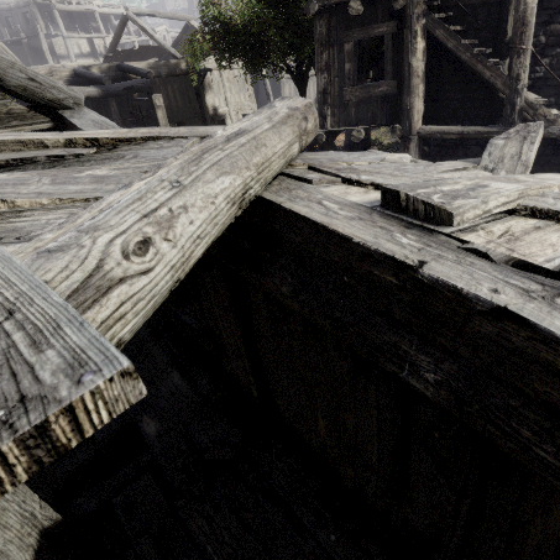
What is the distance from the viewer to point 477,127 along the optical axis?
898 centimetres

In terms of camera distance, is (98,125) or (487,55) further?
(487,55)

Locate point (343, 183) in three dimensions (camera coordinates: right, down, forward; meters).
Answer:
(0.46, -0.68, 2.73)

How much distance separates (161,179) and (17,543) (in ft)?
11.0

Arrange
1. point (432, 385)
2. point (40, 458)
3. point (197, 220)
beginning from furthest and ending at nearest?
point (432, 385)
point (197, 220)
point (40, 458)

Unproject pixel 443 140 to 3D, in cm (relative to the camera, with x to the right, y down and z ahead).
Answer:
(494, -421, 1132)

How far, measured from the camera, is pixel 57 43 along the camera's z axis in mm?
38395

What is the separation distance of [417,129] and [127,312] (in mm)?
9789

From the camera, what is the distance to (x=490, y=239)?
1.83 m

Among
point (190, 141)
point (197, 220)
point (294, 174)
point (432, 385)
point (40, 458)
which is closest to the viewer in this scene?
point (40, 458)

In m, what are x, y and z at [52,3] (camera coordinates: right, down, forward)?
(-19.21, -23.80, 35.73)

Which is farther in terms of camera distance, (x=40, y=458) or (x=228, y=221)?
(x=228, y=221)

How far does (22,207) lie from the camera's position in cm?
194

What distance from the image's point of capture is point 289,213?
2.34m

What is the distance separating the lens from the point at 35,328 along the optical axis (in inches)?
36.2

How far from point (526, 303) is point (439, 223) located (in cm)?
66

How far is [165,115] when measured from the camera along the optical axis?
471 inches

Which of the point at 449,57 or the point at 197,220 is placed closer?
the point at 197,220

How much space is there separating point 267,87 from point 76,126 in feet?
90.4

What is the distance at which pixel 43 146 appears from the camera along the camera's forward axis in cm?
341

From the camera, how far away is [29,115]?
594 cm

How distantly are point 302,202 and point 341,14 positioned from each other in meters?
8.93

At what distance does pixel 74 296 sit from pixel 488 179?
2.60 metres
